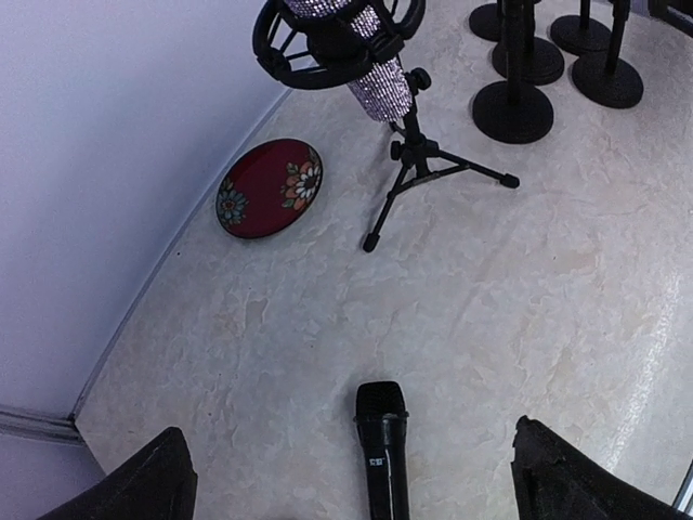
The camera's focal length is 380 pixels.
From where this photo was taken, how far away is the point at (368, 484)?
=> 11.8 in
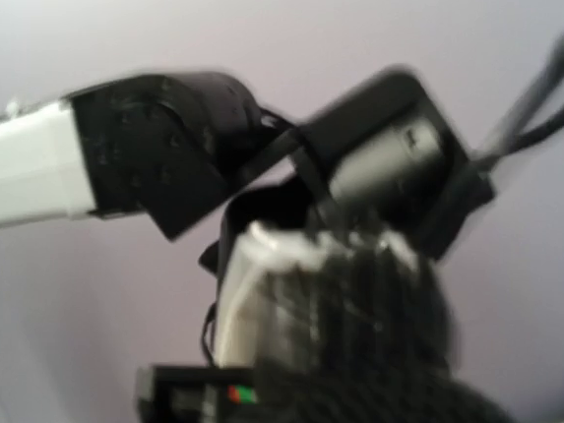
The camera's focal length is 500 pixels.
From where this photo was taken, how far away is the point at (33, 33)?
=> 18.6 in
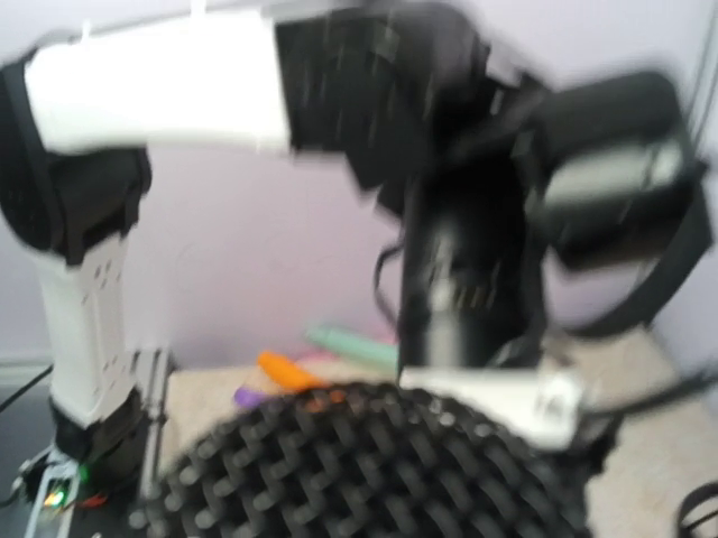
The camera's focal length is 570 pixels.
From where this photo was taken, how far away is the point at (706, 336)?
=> 28.9 in
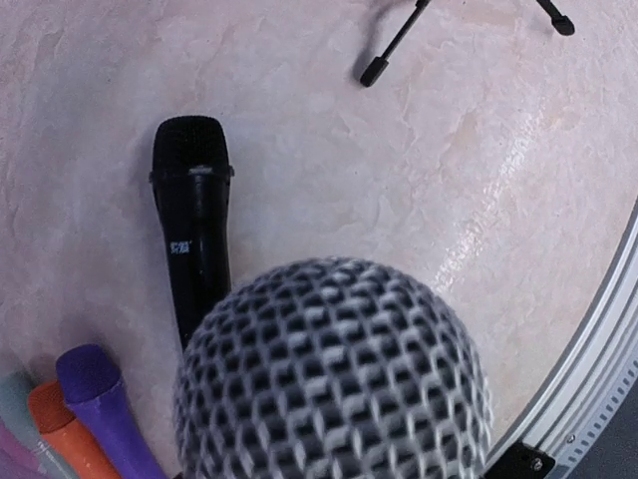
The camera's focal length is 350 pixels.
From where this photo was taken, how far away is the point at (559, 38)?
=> 8.6 in
